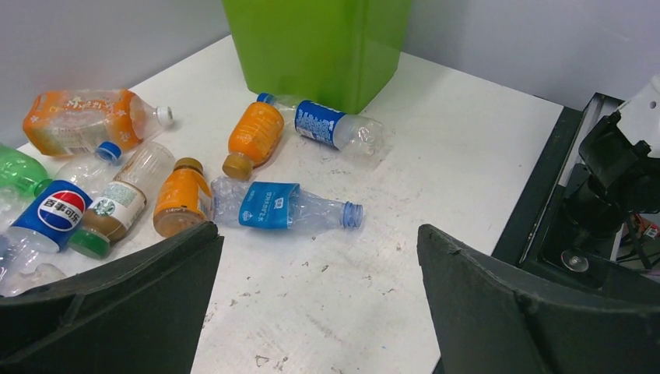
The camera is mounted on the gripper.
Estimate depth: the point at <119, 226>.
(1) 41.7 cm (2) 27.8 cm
(1) 41.7 cm
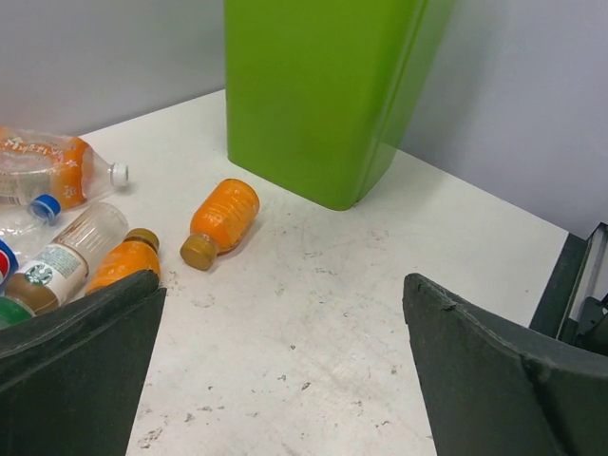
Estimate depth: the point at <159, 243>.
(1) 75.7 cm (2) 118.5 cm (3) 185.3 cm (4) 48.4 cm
(4) 48.4 cm
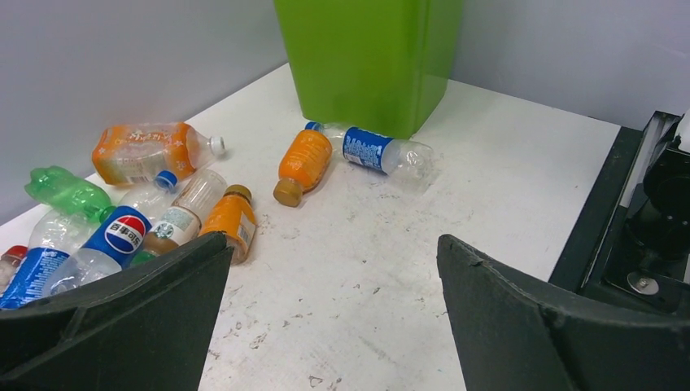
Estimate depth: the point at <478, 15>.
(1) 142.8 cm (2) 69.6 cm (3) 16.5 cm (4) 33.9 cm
(2) 69.6 cm
